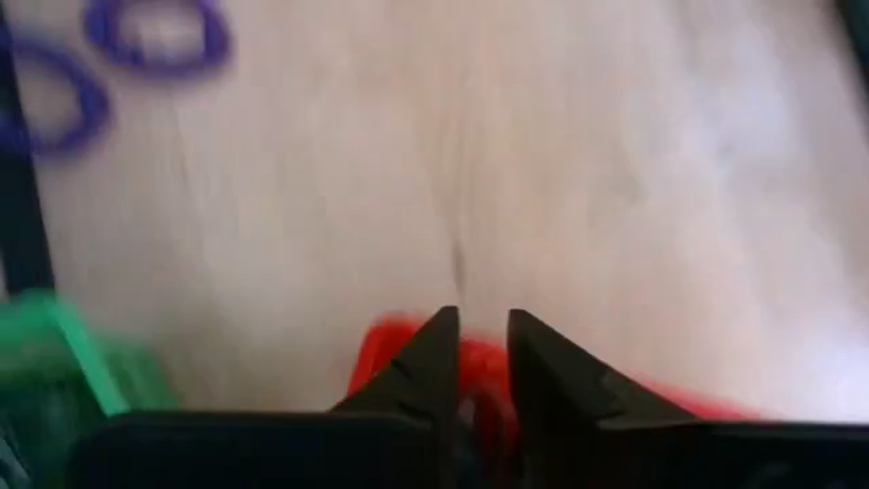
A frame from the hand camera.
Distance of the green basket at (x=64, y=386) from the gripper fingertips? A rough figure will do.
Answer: About 14 cm.
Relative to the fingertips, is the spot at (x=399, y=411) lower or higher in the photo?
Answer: Lower.
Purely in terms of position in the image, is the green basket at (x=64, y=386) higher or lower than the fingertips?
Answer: Lower.
